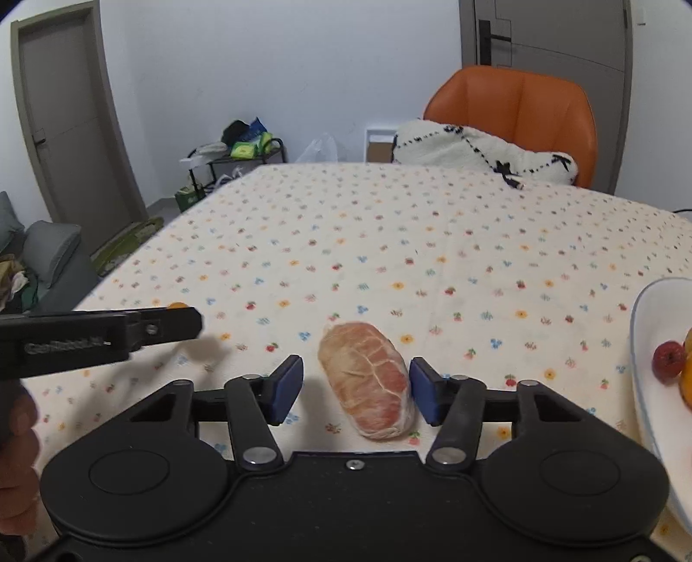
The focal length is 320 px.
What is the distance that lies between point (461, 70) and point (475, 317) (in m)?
0.842

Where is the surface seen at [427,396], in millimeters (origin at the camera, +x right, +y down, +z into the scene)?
(25, 39, 106)

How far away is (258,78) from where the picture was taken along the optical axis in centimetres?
149.5

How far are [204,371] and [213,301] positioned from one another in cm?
6.9

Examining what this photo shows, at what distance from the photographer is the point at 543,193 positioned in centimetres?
33.8

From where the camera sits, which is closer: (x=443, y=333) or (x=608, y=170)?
(x=443, y=333)

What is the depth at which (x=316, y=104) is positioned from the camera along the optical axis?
152.2 centimetres

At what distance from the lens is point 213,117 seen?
1.723 metres

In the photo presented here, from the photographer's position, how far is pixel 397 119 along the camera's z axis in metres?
1.460

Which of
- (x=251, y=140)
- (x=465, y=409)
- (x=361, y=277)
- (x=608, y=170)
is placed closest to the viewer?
(x=465, y=409)

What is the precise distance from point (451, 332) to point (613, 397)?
0.111m

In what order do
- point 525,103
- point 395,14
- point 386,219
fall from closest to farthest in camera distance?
1. point 386,219
2. point 525,103
3. point 395,14

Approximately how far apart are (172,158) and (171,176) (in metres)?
0.163

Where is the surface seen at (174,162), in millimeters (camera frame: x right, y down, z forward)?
(-1358, -931, 2040)

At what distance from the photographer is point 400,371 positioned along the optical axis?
5.70 inches

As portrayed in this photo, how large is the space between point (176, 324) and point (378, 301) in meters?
0.129

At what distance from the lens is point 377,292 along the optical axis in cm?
22.3

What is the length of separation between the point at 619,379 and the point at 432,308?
0.134 m

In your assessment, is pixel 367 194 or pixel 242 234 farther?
pixel 367 194

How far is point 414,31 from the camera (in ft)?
3.740

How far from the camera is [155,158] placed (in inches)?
81.50

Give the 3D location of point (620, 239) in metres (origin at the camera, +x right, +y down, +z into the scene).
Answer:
(0.277, -0.048, 0.250)

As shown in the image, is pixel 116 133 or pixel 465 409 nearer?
pixel 465 409
